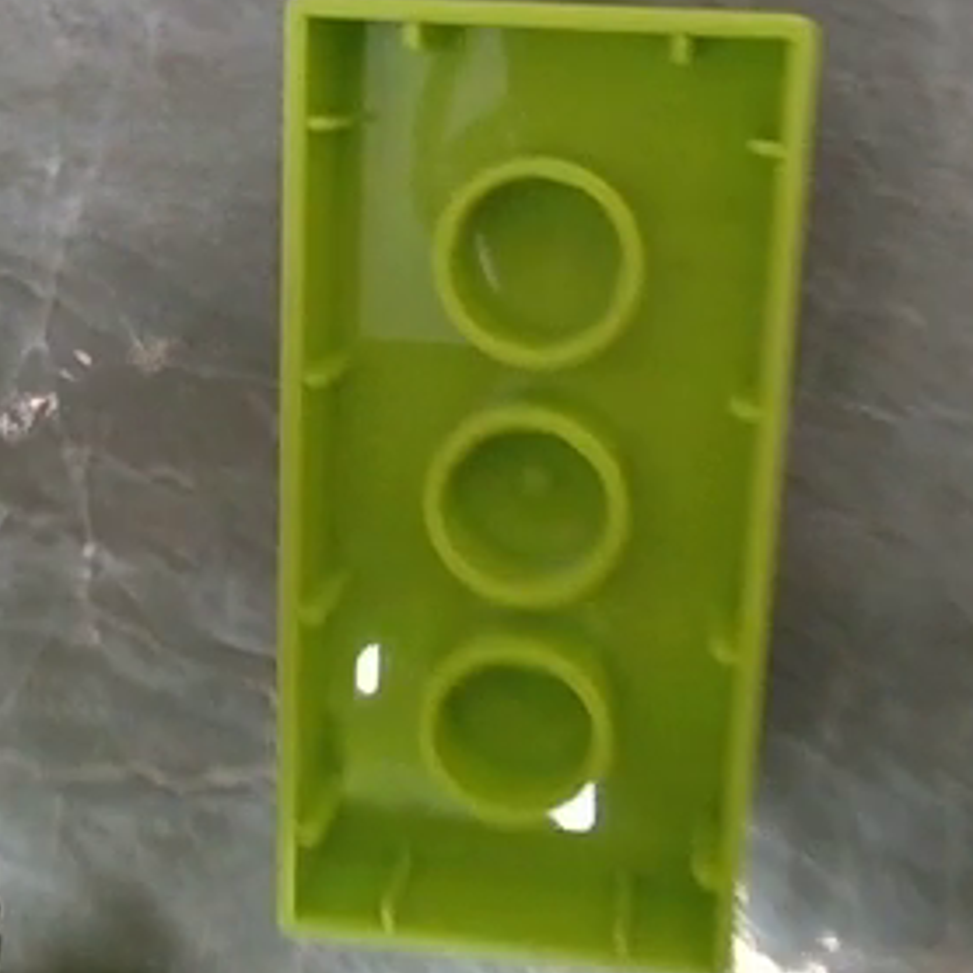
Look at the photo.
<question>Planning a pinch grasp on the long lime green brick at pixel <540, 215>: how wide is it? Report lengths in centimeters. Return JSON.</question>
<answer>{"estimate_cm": 3.3}</answer>
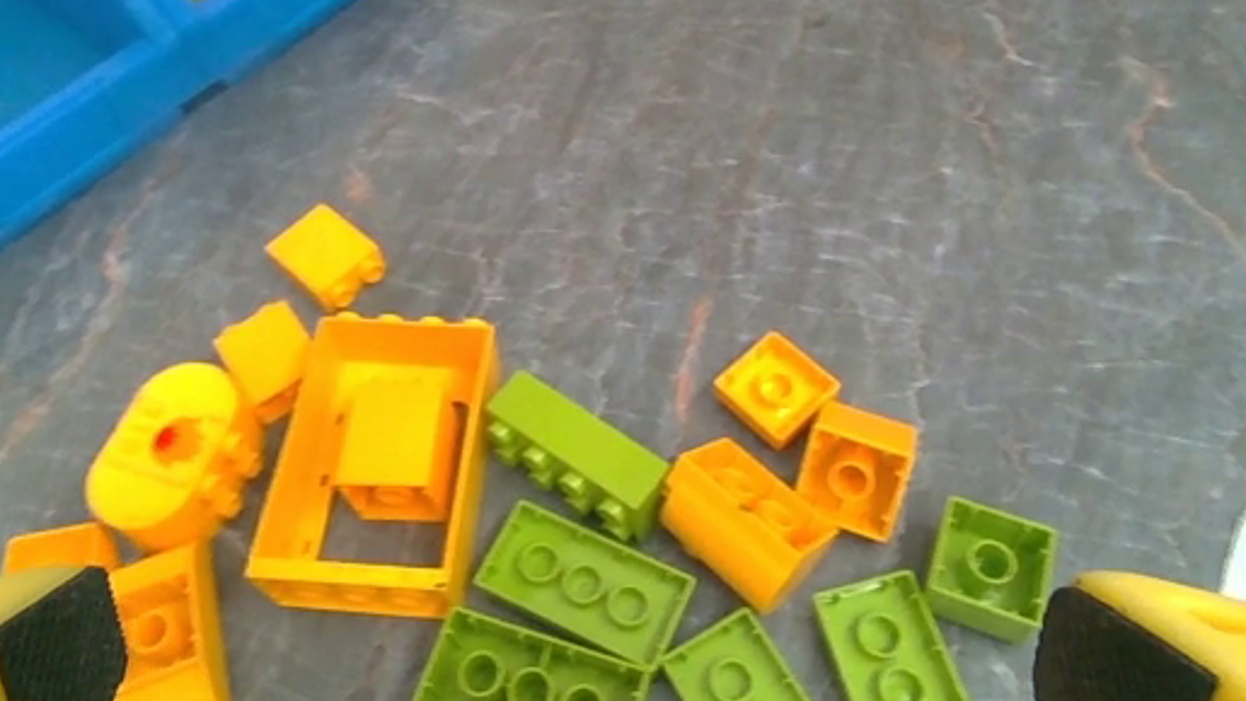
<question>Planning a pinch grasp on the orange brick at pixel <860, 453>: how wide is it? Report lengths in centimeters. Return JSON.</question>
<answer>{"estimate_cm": 3.3}</answer>
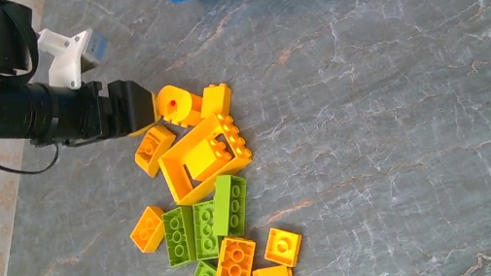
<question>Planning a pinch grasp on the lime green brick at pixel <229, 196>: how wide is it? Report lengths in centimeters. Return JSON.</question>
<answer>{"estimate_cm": 3.5}</answer>
